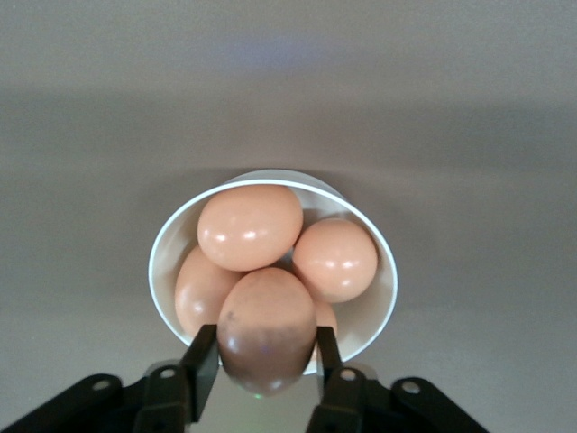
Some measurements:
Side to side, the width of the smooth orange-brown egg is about 39 mm.
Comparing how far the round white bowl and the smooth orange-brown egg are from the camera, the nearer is the smooth orange-brown egg.
